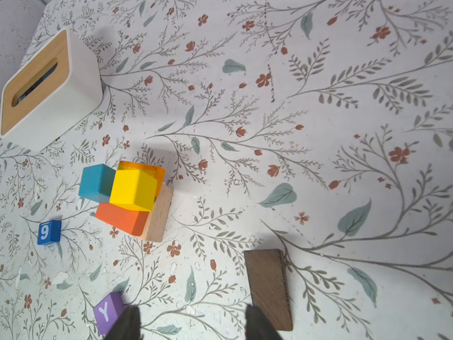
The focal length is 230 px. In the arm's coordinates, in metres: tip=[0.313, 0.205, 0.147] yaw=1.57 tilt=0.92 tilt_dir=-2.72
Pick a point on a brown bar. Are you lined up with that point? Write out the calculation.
Brown bar: pixel (268, 290)
Going straight down, the gripper lands at: (257, 296)
Error right in the image ≈ 0.010 m
Error up in the image ≈ 0.004 m
Image right, in the arm's axes = (cos(yaw), sin(yaw)) = (cos(1.57), sin(1.57)) = (0.001, 1.000)
Image up, in the arm's axes = (-sin(yaw), cos(yaw)) = (-1.000, 0.001)
Move = error right * image right + error up * image up = 0.010 * (0.001, 1.000) + 0.004 * (-1.000, 0.001) = (-0.004, 0.010) m
New position = tip + move = (0.313, 0.205) + (-0.004, 0.010) = (0.309, 0.215) m
Distance to move = sqrt((-0.004)^2 + 0.010^2) = 0.011 m
Lined up (within 0.02 m)? 0.011 < 0.02, so yes
